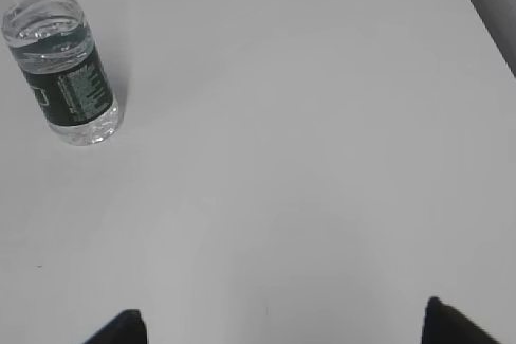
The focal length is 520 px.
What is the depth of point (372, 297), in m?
0.372
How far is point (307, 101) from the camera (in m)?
0.491
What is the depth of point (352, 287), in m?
0.376
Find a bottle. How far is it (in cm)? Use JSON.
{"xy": [63, 74], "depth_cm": 39.6}
